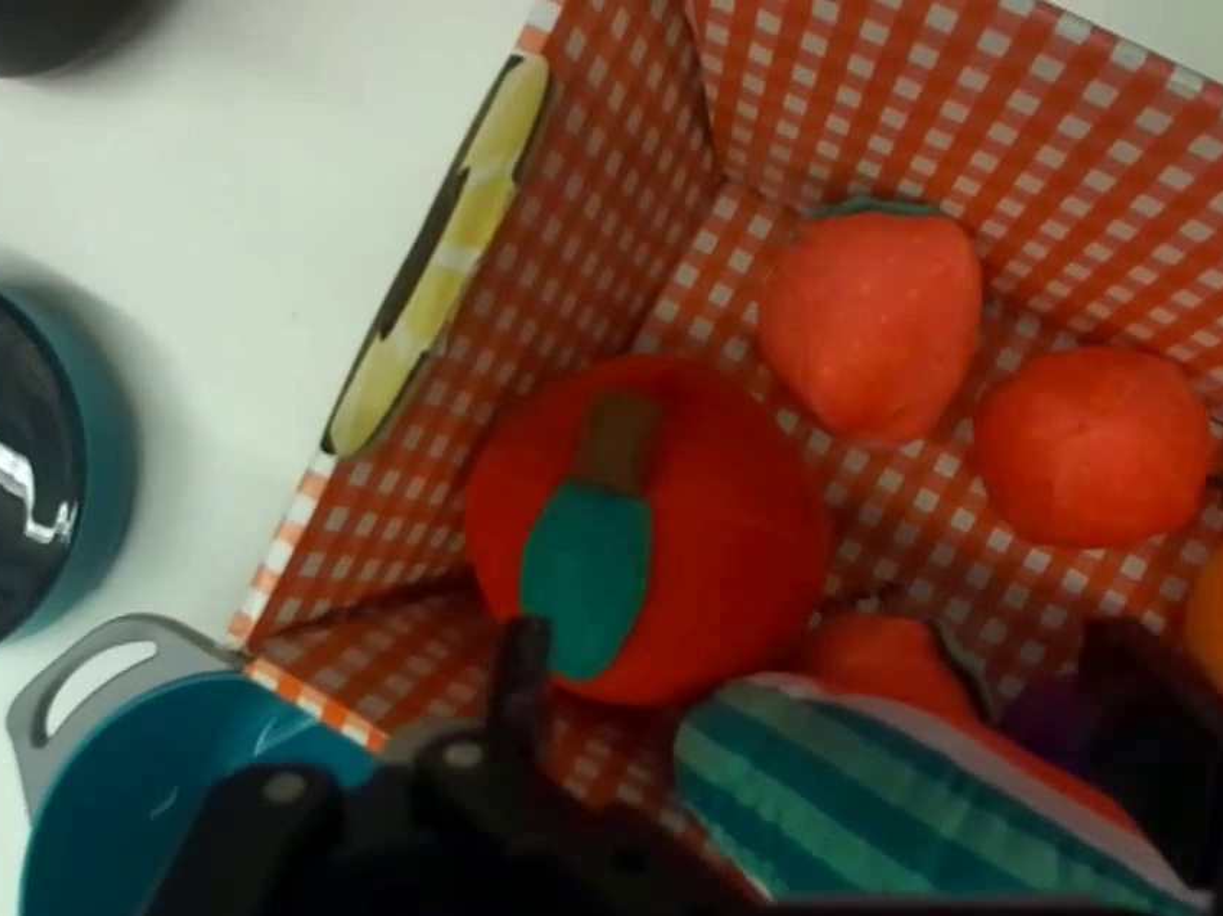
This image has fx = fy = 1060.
<question>Should a centred tool travel towards or away from the left side of the frame to grab the orange toy seen at (870, 298)?
A. away from B. towards</question>
<answer>A. away from</answer>
<question>Suppose the robot wants the orange toy seen at (870, 298) dead centre in its view. Should it rotate the camera left or right?
A. right B. left</question>
<answer>A. right</answer>
<question>If the image were mistakenly rotated 180 degrees, which side of centre would the red-checked basket seen at (1191, 233) land on, left or right?
A. right B. left</question>
<answer>B. left</answer>
